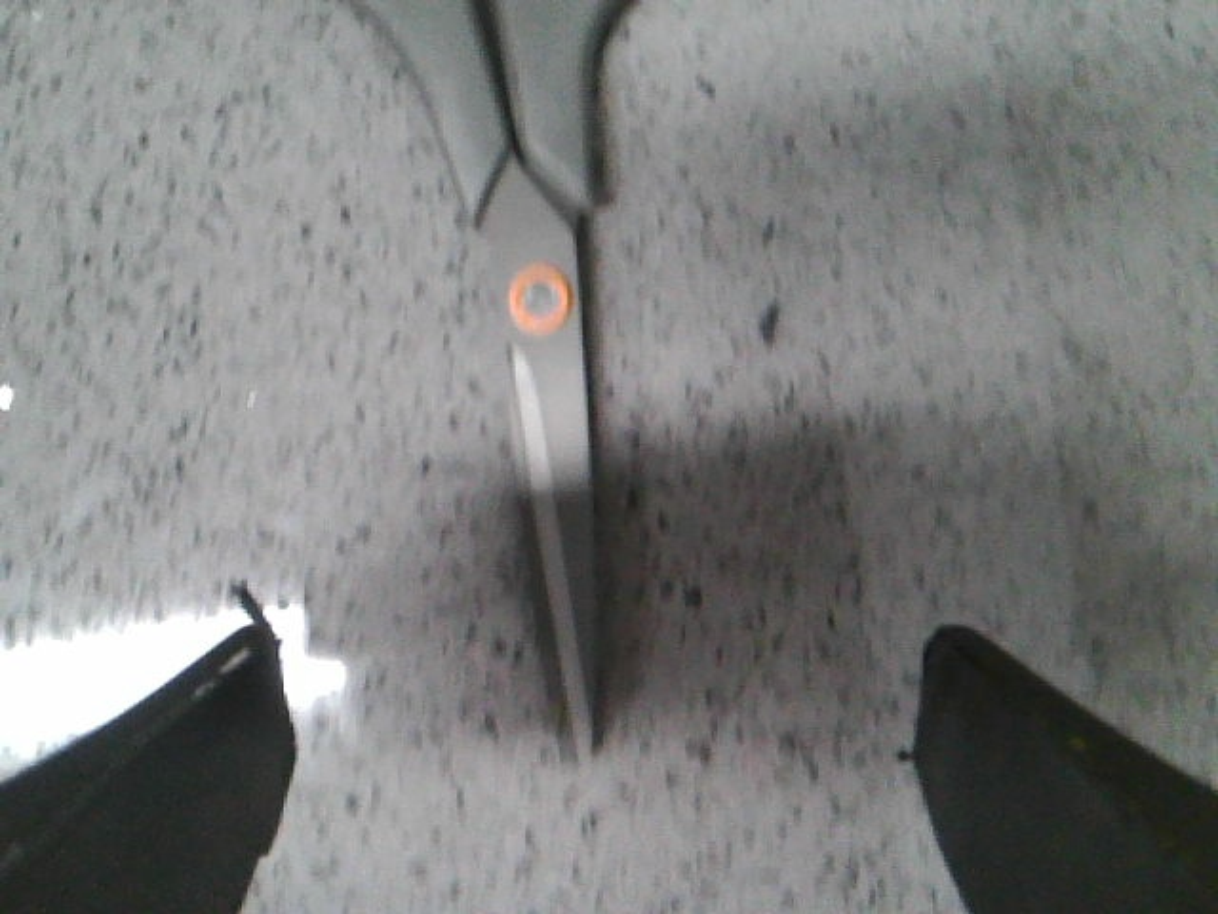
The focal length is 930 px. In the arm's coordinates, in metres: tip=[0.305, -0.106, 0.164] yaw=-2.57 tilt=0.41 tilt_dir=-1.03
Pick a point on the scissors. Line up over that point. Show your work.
Scissors: at (505, 67)
Where the gripper would land: (614, 625)
Offset right in the picture ≈ -0.017 m
Offset up in the picture ≈ 0.099 m
Picture right, in the arm's axes = (cos(yaw), sin(yaw)) = (cos(-2.57), sin(-2.57)) = (-0.841, -0.541)
Picture up, in the arm's axes = (-sin(yaw), cos(yaw)) = (0.541, -0.841)
Move = offset right × picture right + offset up × picture up = -0.017 × (-0.841, -0.541) + 0.099 × (0.541, -0.841) = (0.068, -0.074) m
Goal = tip + move = (0.305, -0.106) + (0.068, -0.074) = (0.373, -0.180) m
Distance to move = √(0.068² + (-0.074)²) = 0.100 m
Lined up already (within 0.02 m)? 0.100 ≥ 0.02, so no
